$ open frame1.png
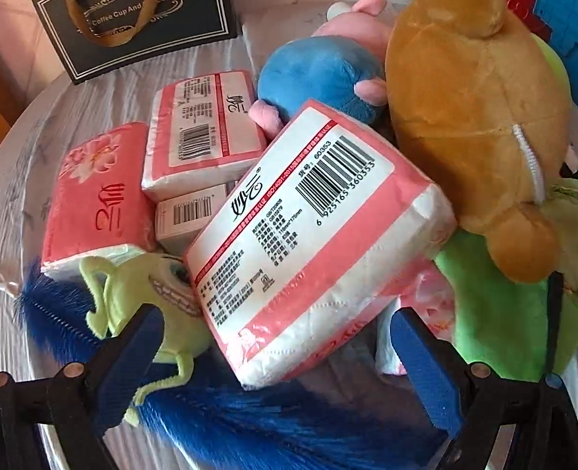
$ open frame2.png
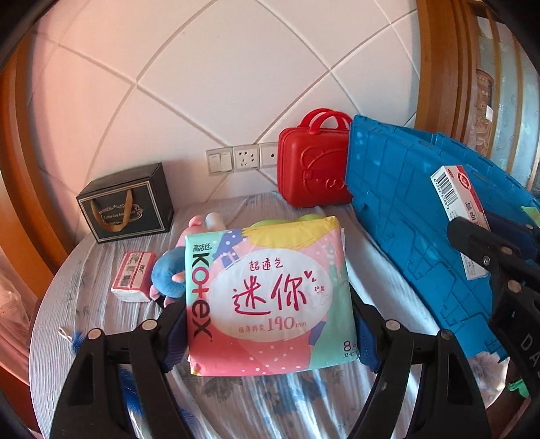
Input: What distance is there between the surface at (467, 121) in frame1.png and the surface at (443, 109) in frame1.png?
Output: Approximately 11 mm.
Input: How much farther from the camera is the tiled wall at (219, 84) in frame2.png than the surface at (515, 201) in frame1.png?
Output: 370 mm.
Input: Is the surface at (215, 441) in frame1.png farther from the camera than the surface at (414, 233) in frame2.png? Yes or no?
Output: No.
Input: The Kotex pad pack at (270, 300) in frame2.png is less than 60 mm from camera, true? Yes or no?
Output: No.
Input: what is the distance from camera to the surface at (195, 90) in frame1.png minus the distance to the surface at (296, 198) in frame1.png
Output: Approximately 91 mm.
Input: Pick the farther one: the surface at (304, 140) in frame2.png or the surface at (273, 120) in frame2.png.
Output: The surface at (273, 120) in frame2.png.
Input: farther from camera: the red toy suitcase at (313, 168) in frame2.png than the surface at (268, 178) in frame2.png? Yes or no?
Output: No.
